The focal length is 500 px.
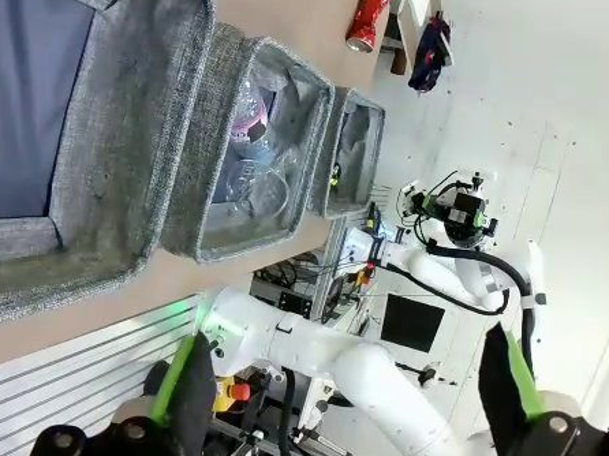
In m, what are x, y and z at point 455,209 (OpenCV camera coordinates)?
(0.275, -0.033, 0.876)

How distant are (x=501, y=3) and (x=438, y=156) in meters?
1.333

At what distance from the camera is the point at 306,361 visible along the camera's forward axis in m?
0.950

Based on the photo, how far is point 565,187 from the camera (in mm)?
3600

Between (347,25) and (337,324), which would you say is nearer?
(347,25)

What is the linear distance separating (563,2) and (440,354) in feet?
8.877

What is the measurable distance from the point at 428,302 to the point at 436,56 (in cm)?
148.1

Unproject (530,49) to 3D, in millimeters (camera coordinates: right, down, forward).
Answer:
(1864, -1467, 3626)

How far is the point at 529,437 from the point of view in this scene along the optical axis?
89 mm

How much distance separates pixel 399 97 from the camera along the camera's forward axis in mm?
3975

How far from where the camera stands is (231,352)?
3.268ft

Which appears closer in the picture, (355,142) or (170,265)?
(170,265)

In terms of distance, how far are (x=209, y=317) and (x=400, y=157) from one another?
3.251 m

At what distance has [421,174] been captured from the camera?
3956 mm

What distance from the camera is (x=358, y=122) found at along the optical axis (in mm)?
997

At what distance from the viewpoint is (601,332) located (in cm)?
352.3

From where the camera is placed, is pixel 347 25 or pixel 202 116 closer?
pixel 202 116

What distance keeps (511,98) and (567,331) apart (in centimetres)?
196.3

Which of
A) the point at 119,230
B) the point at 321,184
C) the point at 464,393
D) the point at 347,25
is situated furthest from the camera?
the point at 464,393

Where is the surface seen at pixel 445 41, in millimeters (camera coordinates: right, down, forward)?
(841, -1111, 2740)

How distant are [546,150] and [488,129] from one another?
0.518m

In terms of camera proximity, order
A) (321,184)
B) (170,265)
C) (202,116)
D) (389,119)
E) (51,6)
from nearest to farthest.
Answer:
(51,6) → (202,116) → (170,265) → (321,184) → (389,119)

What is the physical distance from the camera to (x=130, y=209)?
36.0 centimetres
